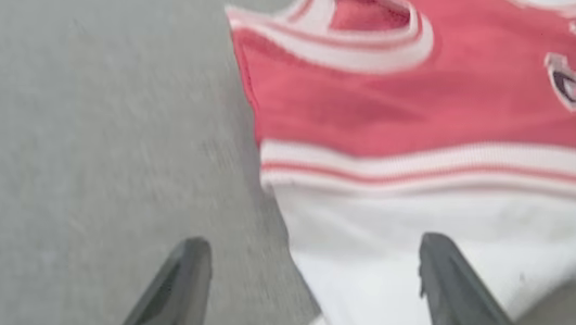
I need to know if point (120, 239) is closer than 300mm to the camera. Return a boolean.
true
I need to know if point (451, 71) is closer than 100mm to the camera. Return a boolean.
false
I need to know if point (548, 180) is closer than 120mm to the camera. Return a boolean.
false
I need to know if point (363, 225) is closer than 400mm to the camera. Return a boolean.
true
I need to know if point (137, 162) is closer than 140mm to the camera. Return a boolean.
false
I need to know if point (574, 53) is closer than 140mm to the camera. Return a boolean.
false
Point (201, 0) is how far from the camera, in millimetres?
329mm
